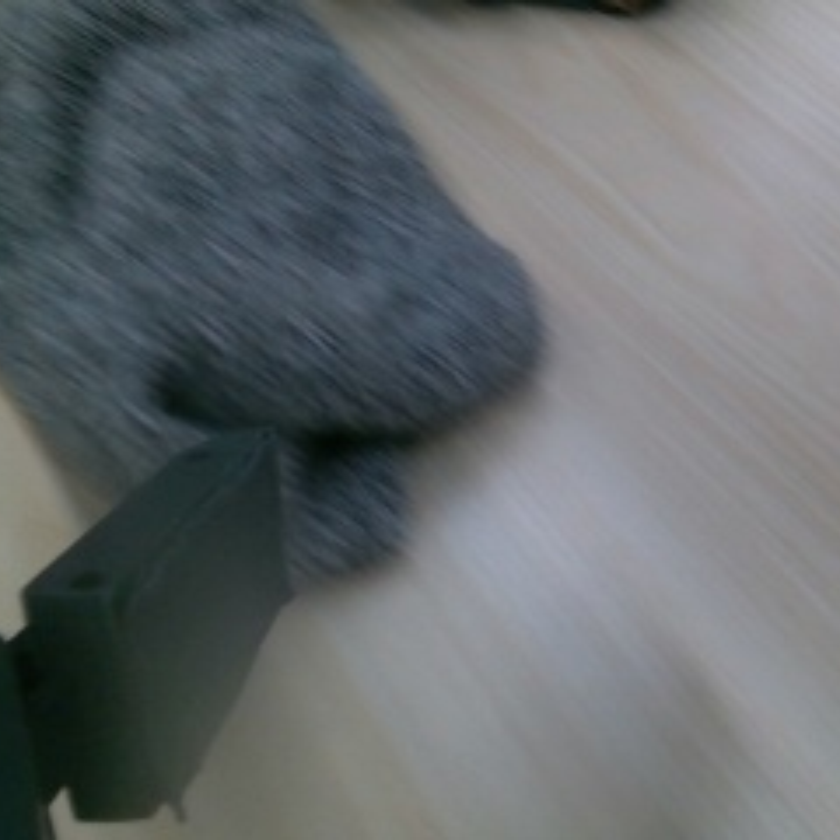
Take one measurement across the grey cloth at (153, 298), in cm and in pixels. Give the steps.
Physical span: about 11.6 cm
Endpoints: (22, 406), (388, 106)
Span in the image = sqrt((388 - 22)^2 + (406 - 106)^2) = 473 px
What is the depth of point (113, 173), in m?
0.178
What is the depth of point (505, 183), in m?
0.213
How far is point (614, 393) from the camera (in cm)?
17.7
